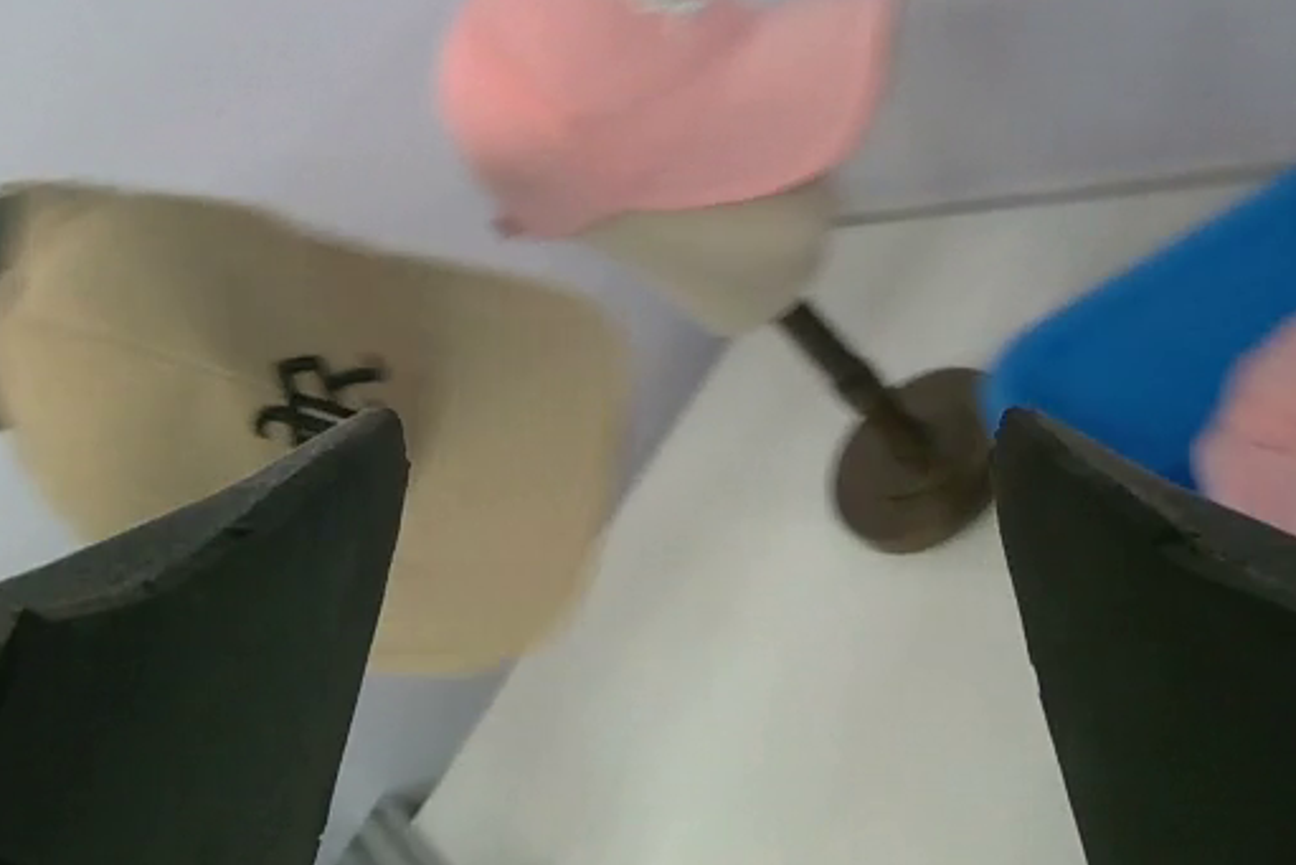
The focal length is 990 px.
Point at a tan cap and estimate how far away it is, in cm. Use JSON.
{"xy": [158, 343], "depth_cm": 32.3}
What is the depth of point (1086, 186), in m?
0.844
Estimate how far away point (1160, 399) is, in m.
0.572
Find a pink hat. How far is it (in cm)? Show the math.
Position in the image: (615, 82)
Opposite edges: (440, 61), (860, 133)
Span in pixels = sqrt((860 - 440)^2 + (133 - 61)^2) = 426 px
Physical span: about 22.4 cm
Depth = focal length * physical span / span in pixels = 990 * 22.4 / 426 = 52.1 cm
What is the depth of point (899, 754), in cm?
58.4
